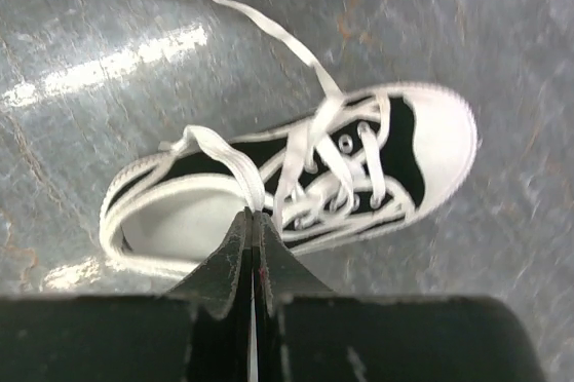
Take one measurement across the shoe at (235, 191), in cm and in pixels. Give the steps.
Real span ≈ 22.9 cm
Endpoints: (100, 220), (476, 141)
Apparent span = √((476 - 100)² + (220 - 141)²) = 384 px
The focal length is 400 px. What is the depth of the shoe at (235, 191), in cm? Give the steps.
Distance = focal length · real span / apparent span = 400 · 22.9 / 384 = 23.9 cm
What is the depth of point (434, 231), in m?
0.297
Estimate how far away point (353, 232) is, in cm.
25.0
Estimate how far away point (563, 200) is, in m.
0.301
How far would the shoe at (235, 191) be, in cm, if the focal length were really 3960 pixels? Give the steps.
Distance = focal length · real span / apparent span = 3960 · 22.9 / 384 = 236.2 cm
